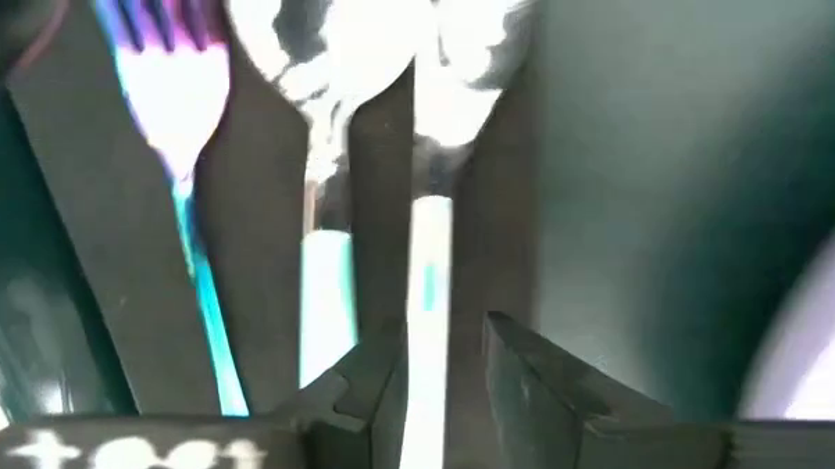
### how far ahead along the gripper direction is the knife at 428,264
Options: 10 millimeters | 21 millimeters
10 millimeters

